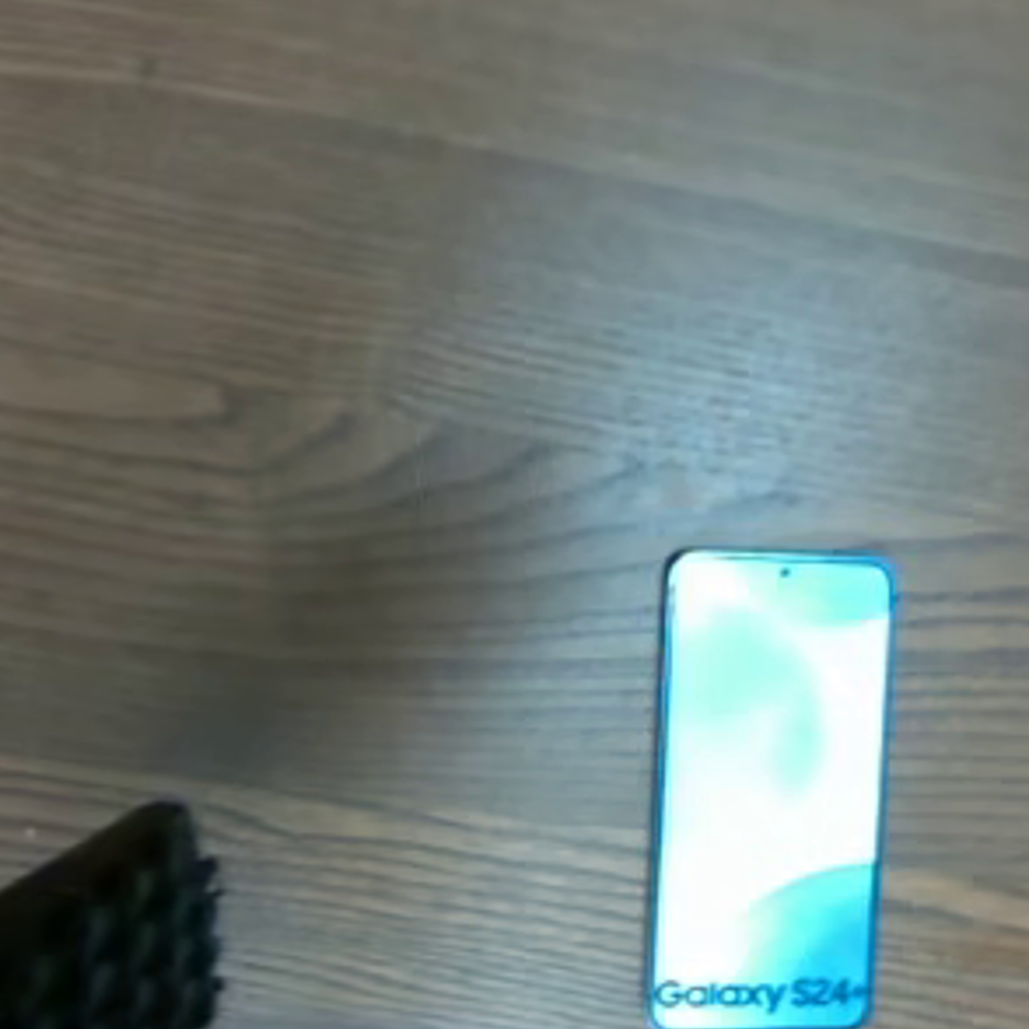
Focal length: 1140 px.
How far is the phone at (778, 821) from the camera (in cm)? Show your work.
Real size ≈ 7.8 cm
Opposite edges: (654, 817), (888, 826)
Size in pixels = √((888 − 654)² + (826 − 817)²) = 234 px
Distance from the camera = focal length × real size / size in pixels = 1140 × 7.8 / 234 = 38.0 cm
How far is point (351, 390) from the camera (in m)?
0.35
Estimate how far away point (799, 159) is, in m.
0.37
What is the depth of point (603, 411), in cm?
36.6
